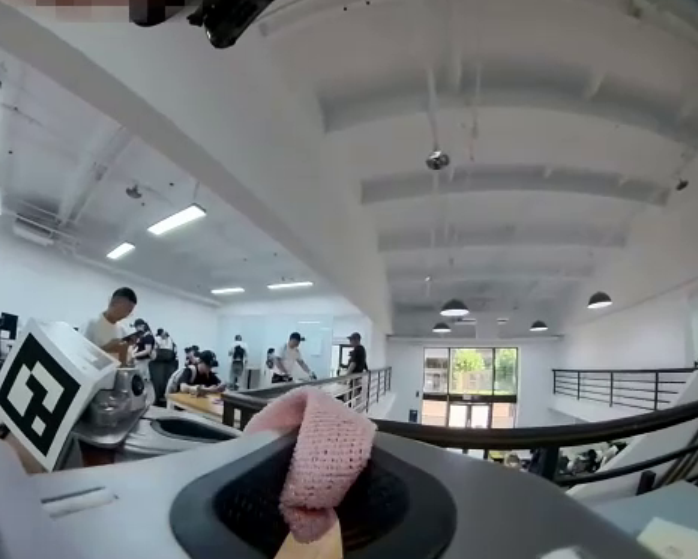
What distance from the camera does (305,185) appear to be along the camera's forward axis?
2.054 meters

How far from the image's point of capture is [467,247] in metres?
4.642

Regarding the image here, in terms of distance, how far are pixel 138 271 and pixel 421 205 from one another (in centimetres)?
702.3

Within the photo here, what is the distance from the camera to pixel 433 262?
5651 mm

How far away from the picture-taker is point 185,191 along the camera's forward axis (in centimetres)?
327.1

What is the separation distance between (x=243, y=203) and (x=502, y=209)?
14.167 ft

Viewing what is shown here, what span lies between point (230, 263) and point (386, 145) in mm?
5235

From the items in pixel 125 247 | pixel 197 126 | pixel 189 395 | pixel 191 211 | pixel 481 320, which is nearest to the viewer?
pixel 197 126

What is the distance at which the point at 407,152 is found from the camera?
117.01 inches

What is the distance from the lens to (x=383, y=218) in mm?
4399

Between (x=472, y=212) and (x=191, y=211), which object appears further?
(x=472, y=212)

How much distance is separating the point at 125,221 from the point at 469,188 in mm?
6777

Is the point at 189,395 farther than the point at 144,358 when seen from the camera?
No

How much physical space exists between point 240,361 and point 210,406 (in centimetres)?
400.8

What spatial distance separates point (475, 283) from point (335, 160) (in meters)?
5.483

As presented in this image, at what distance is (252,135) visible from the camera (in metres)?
1.340

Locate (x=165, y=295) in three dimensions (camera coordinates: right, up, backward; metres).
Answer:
(-5.329, -0.321, -5.395)

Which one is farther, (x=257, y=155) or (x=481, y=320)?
(x=481, y=320)

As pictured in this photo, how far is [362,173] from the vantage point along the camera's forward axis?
3.396m

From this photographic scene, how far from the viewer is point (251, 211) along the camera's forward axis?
153.6cm

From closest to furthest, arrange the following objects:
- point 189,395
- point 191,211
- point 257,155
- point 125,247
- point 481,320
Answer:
1. point 257,155
2. point 189,395
3. point 191,211
4. point 125,247
5. point 481,320

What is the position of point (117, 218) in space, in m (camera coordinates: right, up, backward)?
(-4.992, 1.557, -3.516)

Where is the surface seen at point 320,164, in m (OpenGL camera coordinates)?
(-0.284, 1.252, -2.362)
